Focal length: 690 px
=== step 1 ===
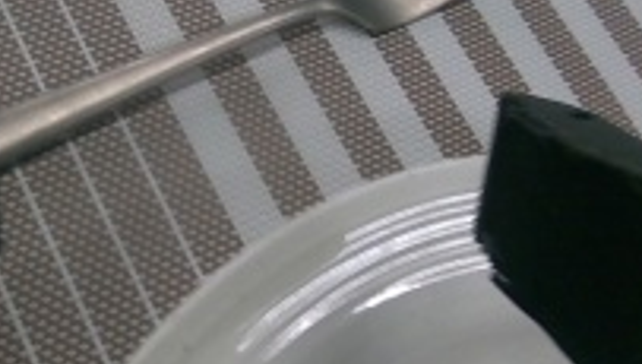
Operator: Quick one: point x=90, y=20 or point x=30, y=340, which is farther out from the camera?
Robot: point x=90, y=20
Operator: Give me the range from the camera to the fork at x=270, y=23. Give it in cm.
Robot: 16.8 cm
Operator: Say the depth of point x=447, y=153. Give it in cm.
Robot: 17.4 cm
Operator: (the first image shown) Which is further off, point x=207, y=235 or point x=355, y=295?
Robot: point x=207, y=235
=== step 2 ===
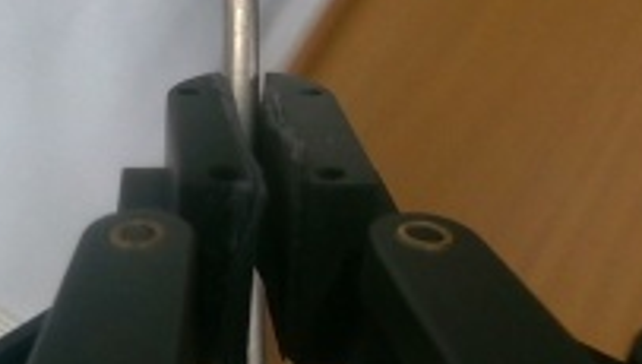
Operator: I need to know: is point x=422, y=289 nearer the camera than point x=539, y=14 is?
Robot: yes
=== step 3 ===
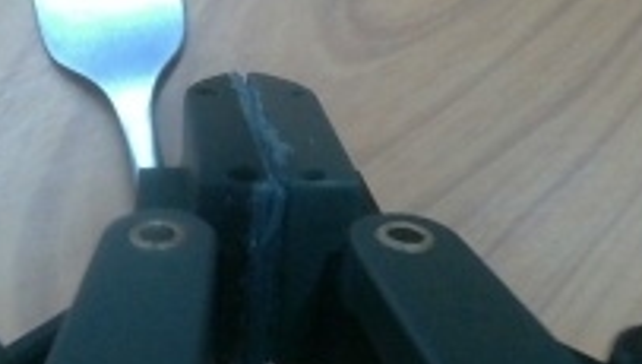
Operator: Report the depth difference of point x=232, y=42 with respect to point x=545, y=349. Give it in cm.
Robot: 4.9 cm
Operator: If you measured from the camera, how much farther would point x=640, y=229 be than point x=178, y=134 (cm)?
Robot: 2.4 cm
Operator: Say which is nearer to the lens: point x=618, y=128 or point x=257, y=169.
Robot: point x=257, y=169
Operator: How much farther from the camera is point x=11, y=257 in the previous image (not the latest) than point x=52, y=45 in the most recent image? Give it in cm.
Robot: 2.3 cm
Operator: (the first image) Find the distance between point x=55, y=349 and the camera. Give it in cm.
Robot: 12.7 cm
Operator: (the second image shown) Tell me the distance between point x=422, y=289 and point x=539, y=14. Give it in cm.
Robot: 10.9 cm
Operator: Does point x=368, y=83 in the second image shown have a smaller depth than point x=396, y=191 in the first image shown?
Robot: no
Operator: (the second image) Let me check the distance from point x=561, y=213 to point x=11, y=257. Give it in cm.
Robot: 11.7 cm
